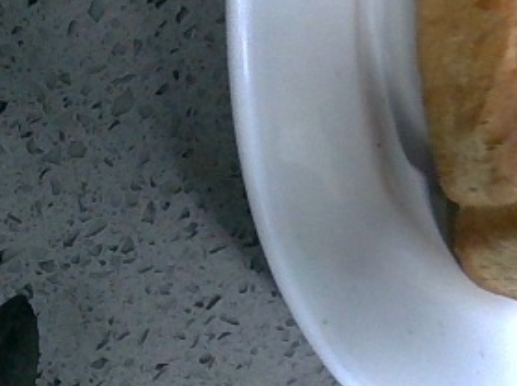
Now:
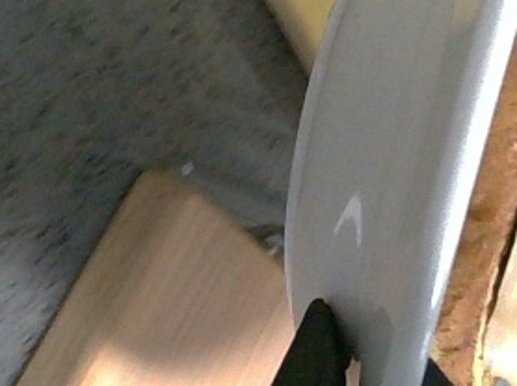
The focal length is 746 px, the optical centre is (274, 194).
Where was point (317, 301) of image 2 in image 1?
on the gripper
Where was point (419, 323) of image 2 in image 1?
moved
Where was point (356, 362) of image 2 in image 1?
on the gripper
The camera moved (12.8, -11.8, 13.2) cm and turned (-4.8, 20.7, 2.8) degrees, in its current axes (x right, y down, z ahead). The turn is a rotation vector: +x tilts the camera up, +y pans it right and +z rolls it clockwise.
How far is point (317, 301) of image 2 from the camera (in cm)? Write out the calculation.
Same point in image 1: it moves with the camera, so can't triangulate
Estimated depth: about 9.5 cm
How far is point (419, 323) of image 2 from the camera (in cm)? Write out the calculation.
Same point in image 1: it moved, so can't triangulate
Estimated depth: about 6.8 cm
